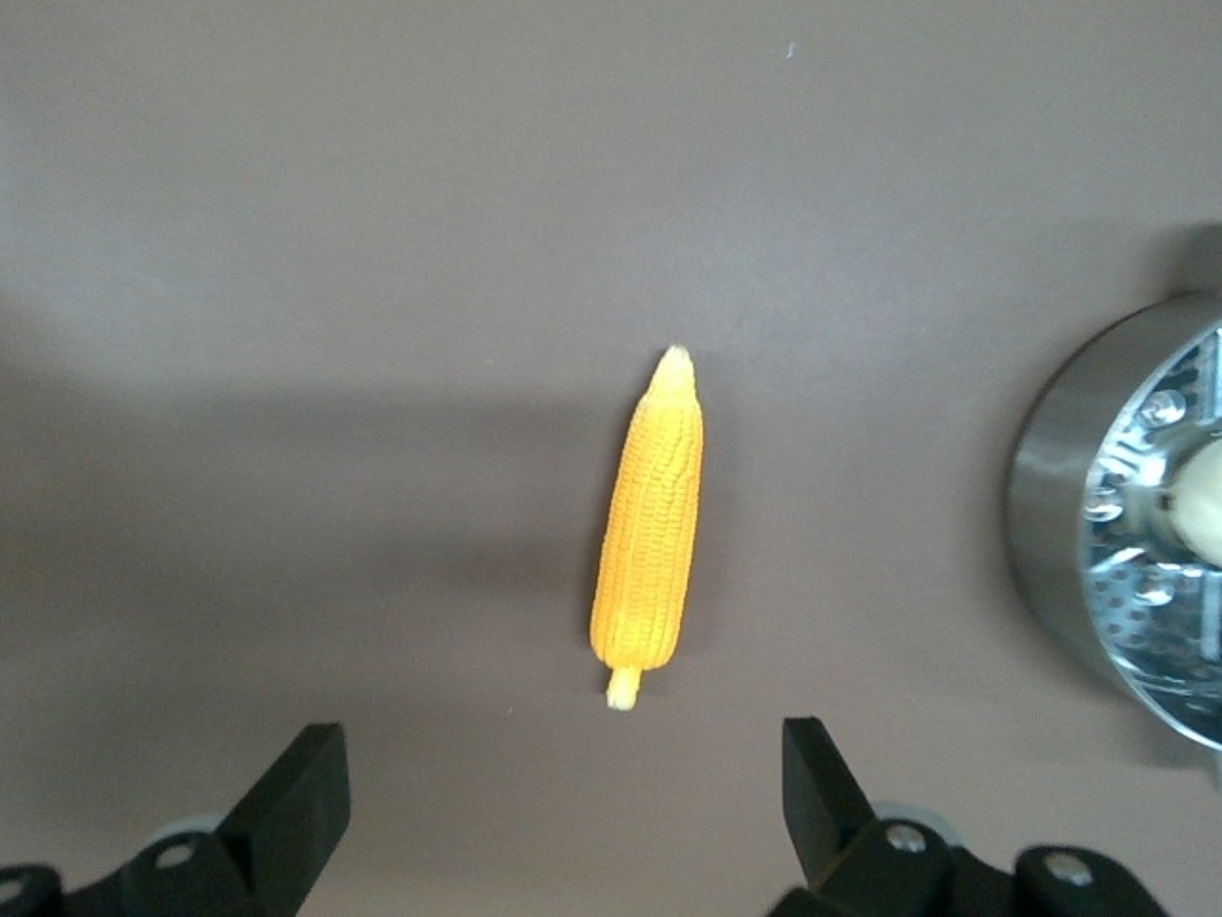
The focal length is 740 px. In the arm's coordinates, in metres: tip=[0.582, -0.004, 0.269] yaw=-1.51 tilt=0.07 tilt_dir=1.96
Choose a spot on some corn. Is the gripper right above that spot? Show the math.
Corn: at (652, 526)
Where the gripper would land: (618, 515)
Offset right in the image ~ 0.017 m
Offset up in the image ~ -0.004 m
Image right, in the arm's axes = (cos(yaw), sin(yaw)) = (cos(-1.51), sin(-1.51)) = (0.061, -0.998)
Image up, in the arm's axes = (-sin(yaw), cos(yaw)) = (0.998, 0.061)
Move = offset right * image right + offset up * image up = 0.017 * (0.061, -0.998) + (-0.004) * (0.998, 0.061) = (-0.003, -0.017) m
New position = tip + move = (0.582, -0.004) + (-0.003, -0.017) = (0.579, -0.021) m
Distance to move = sqrt((-0.003)**2 + (-0.017)**2) = 0.017 m
Lined up (within 0.02 m)? 0.017 < 0.02, so yes
